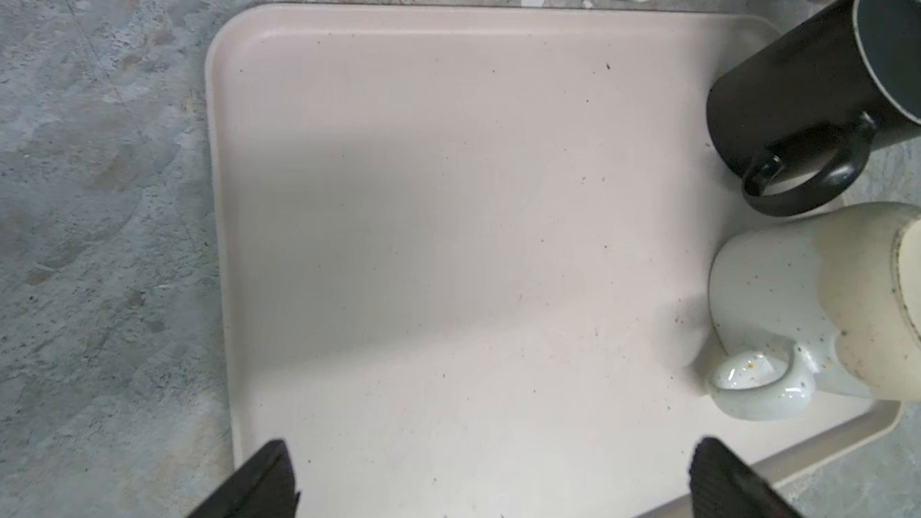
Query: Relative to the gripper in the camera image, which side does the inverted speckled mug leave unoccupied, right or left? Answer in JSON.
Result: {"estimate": "left"}
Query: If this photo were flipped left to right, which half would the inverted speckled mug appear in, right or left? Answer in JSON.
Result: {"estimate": "left"}
